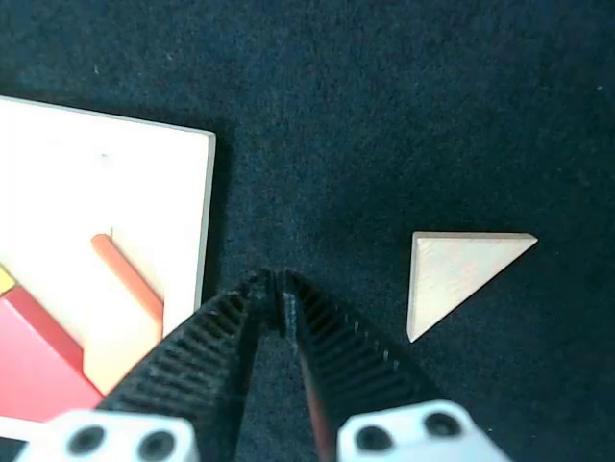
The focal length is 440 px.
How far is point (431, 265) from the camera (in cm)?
13.4
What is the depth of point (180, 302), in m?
0.15
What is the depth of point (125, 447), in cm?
7.2
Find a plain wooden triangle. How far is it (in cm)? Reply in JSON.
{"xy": [454, 275], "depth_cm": 13.4}
